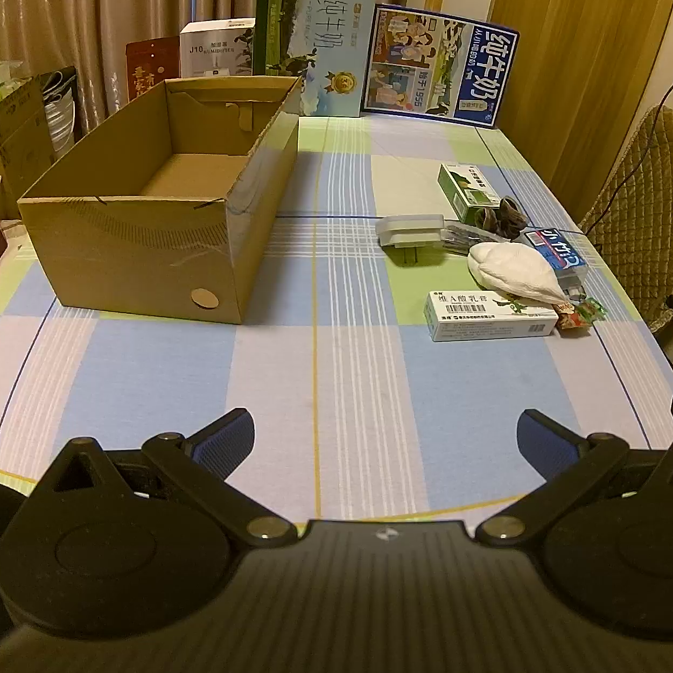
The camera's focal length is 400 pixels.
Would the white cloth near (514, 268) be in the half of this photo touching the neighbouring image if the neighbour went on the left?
No
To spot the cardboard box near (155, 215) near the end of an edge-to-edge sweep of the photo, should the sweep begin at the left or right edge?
Right
